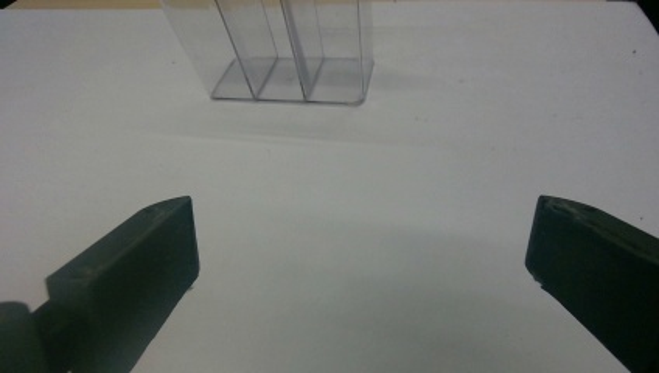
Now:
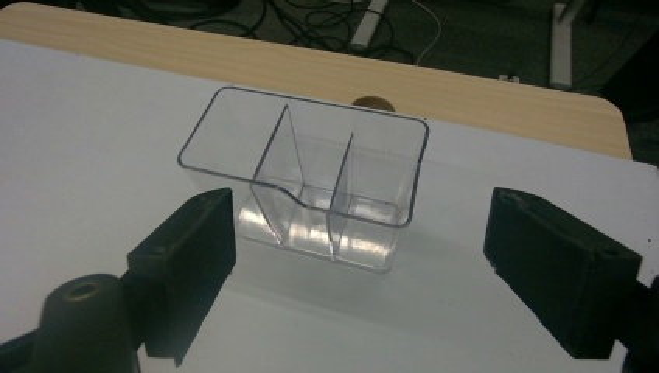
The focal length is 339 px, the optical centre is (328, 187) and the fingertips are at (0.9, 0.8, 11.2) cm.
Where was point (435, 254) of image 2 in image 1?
[408, 86]
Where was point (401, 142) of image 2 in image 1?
out of view
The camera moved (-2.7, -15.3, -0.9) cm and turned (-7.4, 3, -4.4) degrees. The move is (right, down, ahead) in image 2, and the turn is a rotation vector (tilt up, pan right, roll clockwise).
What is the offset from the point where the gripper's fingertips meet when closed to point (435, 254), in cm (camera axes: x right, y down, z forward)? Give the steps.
In image 1: (408, 86)
Lens distortion: small
Without the rotation = (408, 86) rotated by (7.4, -3, 4.4) degrees = (402, 44)
Disparity in y = 44 - 254 = -210 px
Pixels from centre = 44 - 187 = -143 px
Depth = (focal length * move down - pixels from centre * move ahead) / disparity = (339 * (-15.3) - (-143) * (-0.9)) / (-210) = (-5186.7 - 128.7) / (-210) = -5315.4 / (-210) = 25.3 cm
Right of the camera = (x - centre x) * depth / focal length = (435 - 328) * 25.3 / 339 = 8.0 cm
Down from the camera = (y - centre y) * depth / focal length = (254 - 187) * 25.3 / 339 = 5.0 cm
From the fingertips = (right, down, depth) - fingertips = (8.0, 5.0, 25.3) - (0.9, 0.8, 11.2) = (7.1, 4.2, 14.1) cm
Between the fingers? no
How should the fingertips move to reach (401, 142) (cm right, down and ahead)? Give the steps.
In image 1: out of view, so can't triangulate
Estimated depth: about 21.5 cm
Right of the camera = (x - centre x) * depth / focal length = (401 - 328) * 21.5 / 339 = 4.6 cm
Down from the camera = (y - centre y) * depth / focal length = (142 - 187) * 21.5 / 339 = -2.9 cm
From the fingertips = (right, down, depth) - fingertips = (4.6, -2.9, 21.5) - (0.9, 0.8, 11.2) = (3.7, -3.7, 10.3) cm
Between the fingers? no
